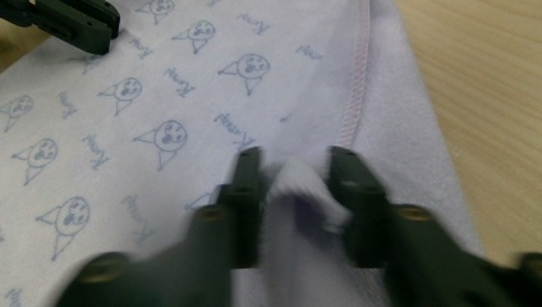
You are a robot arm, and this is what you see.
> Which is nearer in depth, pixel (400,243) or pixel (318,205)?
Pixel (400,243), I think.
> between pixel (118,104) and pixel (279,275) which is further from camera
Pixel (118,104) sits farther back.
> Who's closer to the camera, pixel (404,82) or pixel (137,117)?
Pixel (404,82), it seems.
> How far does pixel (485,45) lie from the point of view of this shot?
Pixel (485,45) sits about 13.3 centimeters away.
> Using depth, how far is pixel (279,275) from pixel (118,104)?
Roughly 14.0 centimeters in a straight line.
> Kindly provide the distance between pixel (404,82) and pixel (485,45).
approx 5.4 centimeters
